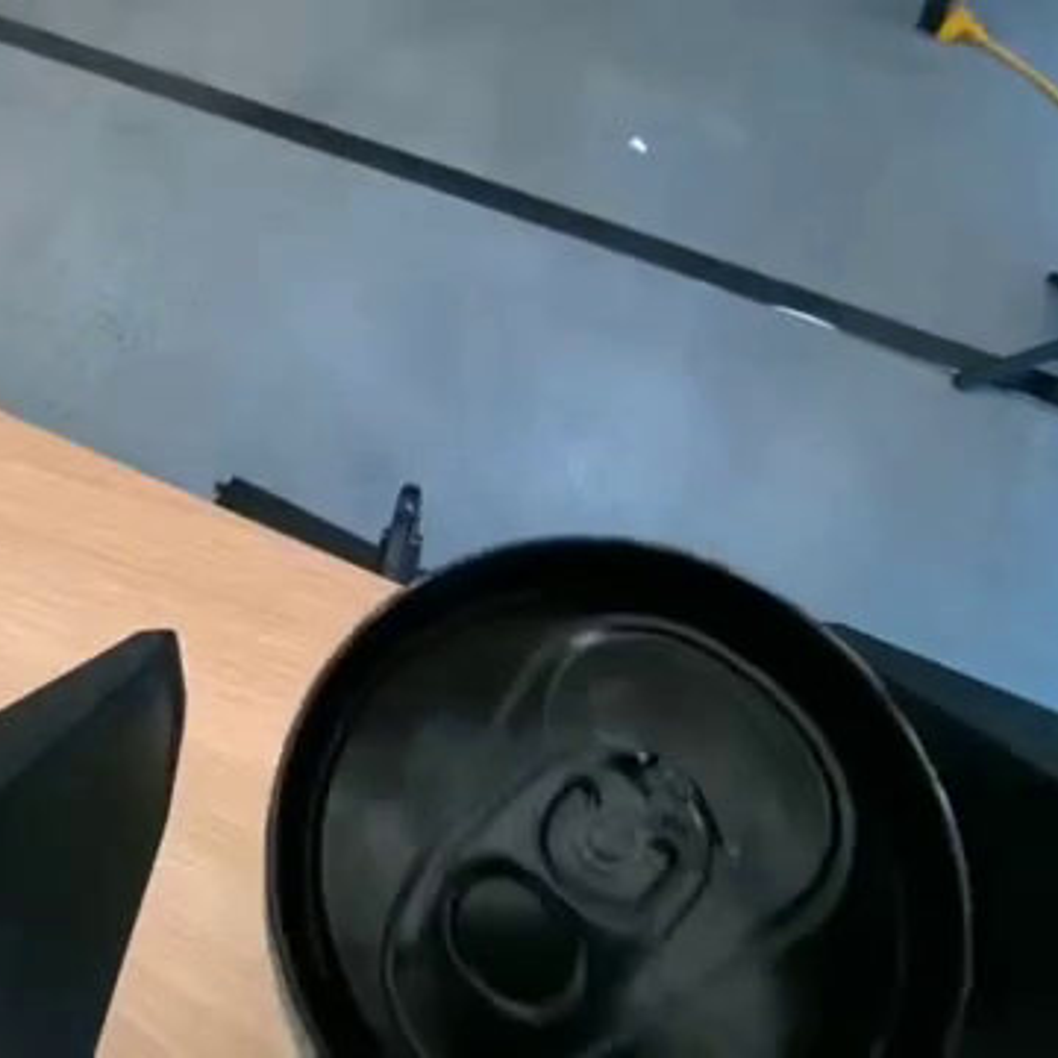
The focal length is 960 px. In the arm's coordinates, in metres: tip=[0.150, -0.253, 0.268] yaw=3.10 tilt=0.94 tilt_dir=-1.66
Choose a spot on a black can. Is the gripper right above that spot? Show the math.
Black can: at (618, 847)
Spot straight below the gripper: (493, 692)
Offset right in the picture: about 0.006 m
Offset up in the picture: about -0.024 m
Picture right, in the arm's axes = (cos(yaw), sin(yaw)) = (cos(3.10), sin(3.10)) = (-0.999, 0.042)
Picture up, in the arm's axes = (-sin(yaw), cos(yaw)) = (-0.042, -0.999)
Move = offset right * picture right + offset up * picture up = 0.006 * (-0.999, 0.042) + (-0.024) * (-0.042, -0.999) = (-0.005, 0.024) m
Target = tip + move = (0.150, -0.253) + (-0.005, 0.024) = (0.145, -0.229) m
Length of the move = sqrt((-0.005)^2 + 0.024^2) = 0.025 m
Lined up (within 0.02 m)? 0.025 >= 0.02, so no
